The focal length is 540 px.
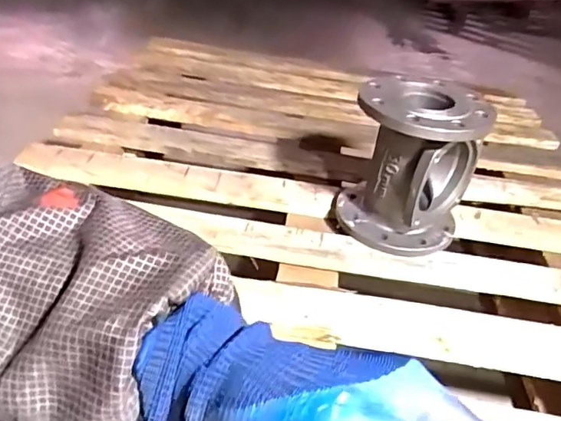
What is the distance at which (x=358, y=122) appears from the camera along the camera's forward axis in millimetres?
1261

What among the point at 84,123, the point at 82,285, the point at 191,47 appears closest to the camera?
the point at 82,285

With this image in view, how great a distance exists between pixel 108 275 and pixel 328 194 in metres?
0.755

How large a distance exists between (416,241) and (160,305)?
688 millimetres

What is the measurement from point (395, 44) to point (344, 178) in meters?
1.451

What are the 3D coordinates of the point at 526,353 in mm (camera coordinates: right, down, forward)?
(319, 186, 709)

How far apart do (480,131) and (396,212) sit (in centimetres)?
18.2

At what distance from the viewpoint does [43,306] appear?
0.788 ft

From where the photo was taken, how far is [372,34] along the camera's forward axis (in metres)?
2.442

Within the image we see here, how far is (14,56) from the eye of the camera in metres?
1.650

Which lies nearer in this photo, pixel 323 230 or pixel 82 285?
pixel 82 285

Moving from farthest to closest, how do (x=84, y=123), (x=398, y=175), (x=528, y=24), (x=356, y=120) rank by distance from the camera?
(x=528, y=24), (x=356, y=120), (x=84, y=123), (x=398, y=175)

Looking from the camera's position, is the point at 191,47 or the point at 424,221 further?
the point at 191,47

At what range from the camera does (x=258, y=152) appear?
106.2 centimetres

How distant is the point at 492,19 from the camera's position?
259.1 centimetres

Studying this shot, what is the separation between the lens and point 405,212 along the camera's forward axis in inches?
32.85

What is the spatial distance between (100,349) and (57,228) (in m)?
0.080

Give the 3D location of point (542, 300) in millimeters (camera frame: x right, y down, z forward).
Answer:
(382, 131, 795)

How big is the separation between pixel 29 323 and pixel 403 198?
66.6 centimetres

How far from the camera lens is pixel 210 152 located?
1057mm

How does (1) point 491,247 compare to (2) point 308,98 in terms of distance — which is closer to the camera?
(1) point 491,247

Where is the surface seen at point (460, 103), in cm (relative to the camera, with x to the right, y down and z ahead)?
(25.8, -15.3, 77.5)

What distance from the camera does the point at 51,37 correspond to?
6.081 ft
